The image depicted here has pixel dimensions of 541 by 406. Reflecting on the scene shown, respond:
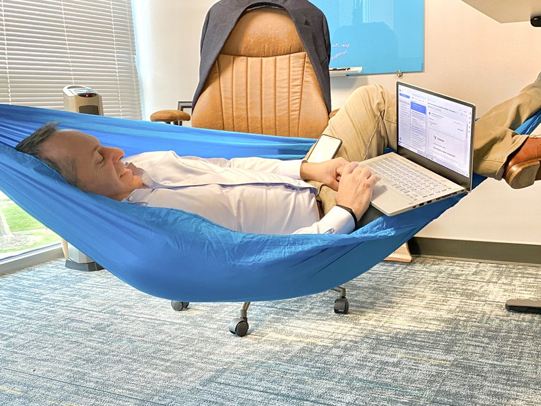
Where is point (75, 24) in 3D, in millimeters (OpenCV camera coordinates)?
(-1118, -1030, 3309)

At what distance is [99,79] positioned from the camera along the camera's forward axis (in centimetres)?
345

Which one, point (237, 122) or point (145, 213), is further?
point (237, 122)

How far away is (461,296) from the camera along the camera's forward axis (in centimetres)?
228

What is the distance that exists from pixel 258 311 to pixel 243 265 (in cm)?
114

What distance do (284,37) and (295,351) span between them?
1289mm

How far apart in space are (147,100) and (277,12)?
1523 millimetres

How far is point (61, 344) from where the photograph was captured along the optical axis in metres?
2.09

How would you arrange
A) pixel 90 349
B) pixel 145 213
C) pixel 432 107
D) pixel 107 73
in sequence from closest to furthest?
pixel 145 213
pixel 432 107
pixel 90 349
pixel 107 73

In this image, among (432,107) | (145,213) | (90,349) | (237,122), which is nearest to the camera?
(145,213)

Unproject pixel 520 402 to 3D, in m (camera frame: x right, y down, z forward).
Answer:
(0.66, 0.53, 1.48)

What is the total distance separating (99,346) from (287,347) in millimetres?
669

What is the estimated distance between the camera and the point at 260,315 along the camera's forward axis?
223 centimetres

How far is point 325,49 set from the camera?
7.71 feet

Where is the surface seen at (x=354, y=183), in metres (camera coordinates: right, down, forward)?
(0.21, -0.05, 1.40)

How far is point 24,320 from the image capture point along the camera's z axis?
7.72ft

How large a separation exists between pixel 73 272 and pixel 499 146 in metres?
2.28

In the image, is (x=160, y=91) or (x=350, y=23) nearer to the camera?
(x=350, y=23)

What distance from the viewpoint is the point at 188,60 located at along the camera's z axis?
344 cm

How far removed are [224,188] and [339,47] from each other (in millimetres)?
1734

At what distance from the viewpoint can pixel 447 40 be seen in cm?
265

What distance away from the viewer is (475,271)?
102 inches
